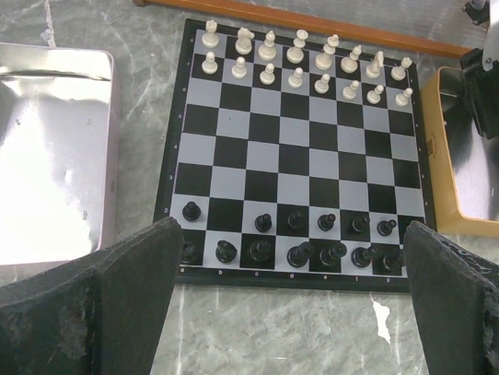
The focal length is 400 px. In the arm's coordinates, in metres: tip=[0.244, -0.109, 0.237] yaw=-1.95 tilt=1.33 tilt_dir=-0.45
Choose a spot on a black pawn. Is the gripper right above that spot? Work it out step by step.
Black pawn: pixel (190, 211)
Where the gripper would land: (230, 303)
Gap right in the image ≈ -0.044 m
Gap up in the image ≈ 0.072 m
Image right, in the arm's axes = (cos(yaw), sin(yaw)) = (cos(-1.95), sin(-1.95)) = (-0.370, -0.929)
Image up, in the arm's axes = (-sin(yaw), cos(yaw)) = (0.929, -0.370)
Move = gap right × image right + gap up × image up = -0.044 × (-0.370, -0.929) + 0.072 × (0.929, -0.370) = (0.083, 0.014) m
New position = tip + move = (0.244, -0.109) + (0.083, 0.014) = (0.327, -0.095) m
Distance to move = √(0.083² + 0.014²) = 0.084 m
Lined up (within 0.02 m)? 0.084 ≥ 0.02, so no
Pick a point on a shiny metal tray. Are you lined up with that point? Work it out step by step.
Shiny metal tray: pixel (19, 200)
Where the gripper would land: (230, 303)
Gap right in the image ≈ -0.187 m
Gap up in the image ≈ 0.076 m
Image right, in the arm's axes = (cos(yaw), sin(yaw)) = (cos(-1.95), sin(-1.95)) = (-0.370, -0.929)
Image up, in the arm's axes = (-sin(yaw), cos(yaw)) = (0.929, -0.370)
Move = gap right × image right + gap up × image up = -0.187 × (-0.370, -0.929) + 0.076 × (0.929, -0.370) = (0.140, 0.146) m
New position = tip + move = (0.244, -0.109) + (0.140, 0.146) = (0.384, 0.037) m
Distance to move = √(0.140² + 0.146²) = 0.202 m
Lined up (within 0.02 m)? 0.202 ≥ 0.02, so no
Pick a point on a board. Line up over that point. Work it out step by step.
Board: pixel (280, 149)
Where the gripper would land: (230, 303)
Gap right in the image ≈ 0.035 m
Gap up in the image ≈ 0.149 m
Image right, in the arm's axes = (cos(yaw), sin(yaw)) = (cos(-1.95), sin(-1.95)) = (-0.370, -0.929)
Image up, in the arm's axes = (-sin(yaw), cos(yaw)) = (0.929, -0.370)
Move = gap right × image right + gap up × image up = 0.035 × (-0.370, -0.929) + 0.149 × (0.929, -0.370) = (0.125, -0.088) m
New position = tip + move = (0.244, -0.109) + (0.125, -0.088) = (0.369, -0.197) m
Distance to move = √(0.125² + (-0.088)²) = 0.153 m
Lined up before the move (within 0.02 m)? 0.153 ≥ 0.02, so no
